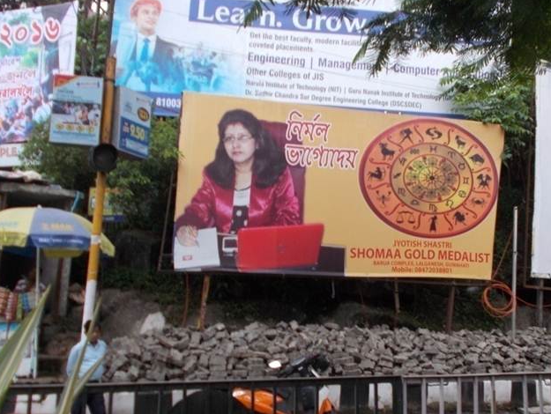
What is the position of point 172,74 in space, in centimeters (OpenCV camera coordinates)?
(-230, -299, 1628)

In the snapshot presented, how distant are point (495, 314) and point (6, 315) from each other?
9485mm

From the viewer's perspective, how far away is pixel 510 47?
5205 millimetres

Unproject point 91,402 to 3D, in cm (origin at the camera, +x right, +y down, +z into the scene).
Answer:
(-153, 164, 598)

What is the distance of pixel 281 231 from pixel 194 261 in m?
1.64

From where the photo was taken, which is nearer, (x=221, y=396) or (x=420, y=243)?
(x=221, y=396)

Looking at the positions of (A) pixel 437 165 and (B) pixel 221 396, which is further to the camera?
(A) pixel 437 165

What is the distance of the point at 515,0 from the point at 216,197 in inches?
345

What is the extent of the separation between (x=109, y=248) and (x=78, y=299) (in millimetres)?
4762

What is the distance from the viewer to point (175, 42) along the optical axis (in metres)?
16.4

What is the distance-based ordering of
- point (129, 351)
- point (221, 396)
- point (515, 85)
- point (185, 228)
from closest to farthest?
point (221, 396) < point (515, 85) < point (129, 351) < point (185, 228)

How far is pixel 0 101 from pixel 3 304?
692 cm

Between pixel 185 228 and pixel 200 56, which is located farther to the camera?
pixel 200 56

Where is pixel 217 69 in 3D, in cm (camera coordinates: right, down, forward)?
(-130, -313, 1633)

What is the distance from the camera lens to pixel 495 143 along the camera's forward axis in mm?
13695

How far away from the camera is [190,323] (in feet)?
46.5

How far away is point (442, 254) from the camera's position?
13.2m

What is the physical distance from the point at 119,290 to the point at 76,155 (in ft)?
9.76

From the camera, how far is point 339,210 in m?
13.1

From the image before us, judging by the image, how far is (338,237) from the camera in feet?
42.5

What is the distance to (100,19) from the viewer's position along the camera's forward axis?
1954cm

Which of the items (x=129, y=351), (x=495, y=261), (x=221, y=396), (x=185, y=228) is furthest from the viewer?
(x=495, y=261)

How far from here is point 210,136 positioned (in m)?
13.0
